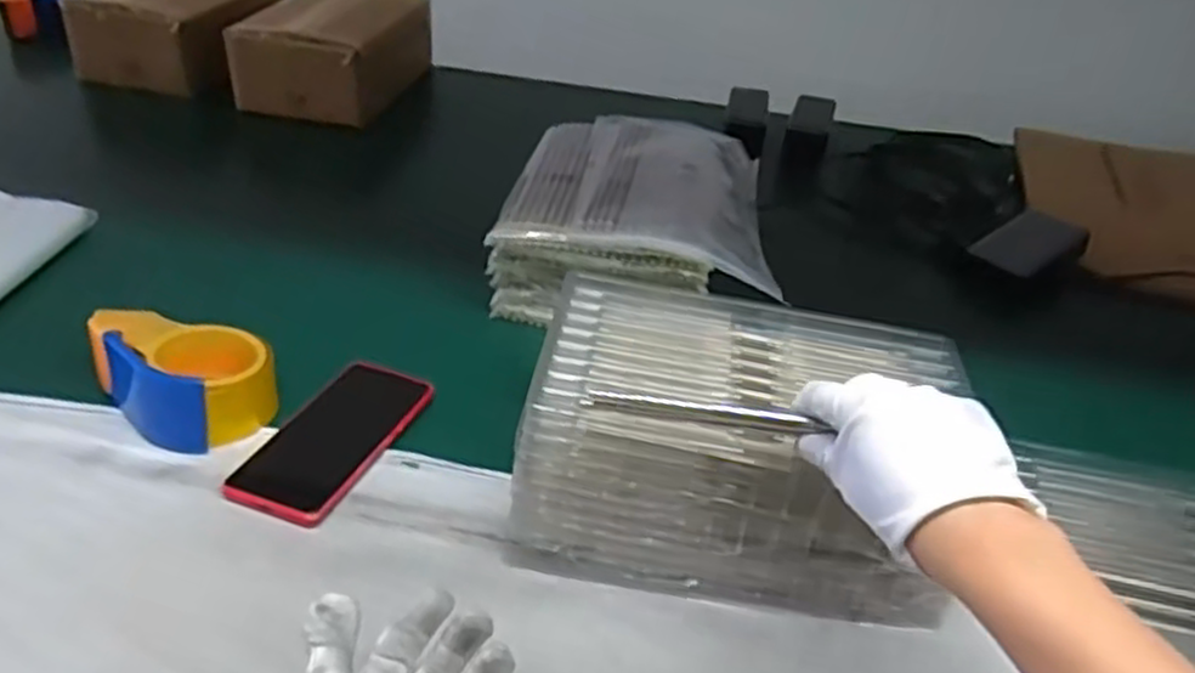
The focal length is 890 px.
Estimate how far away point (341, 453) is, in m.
0.651
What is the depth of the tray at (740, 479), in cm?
59.3
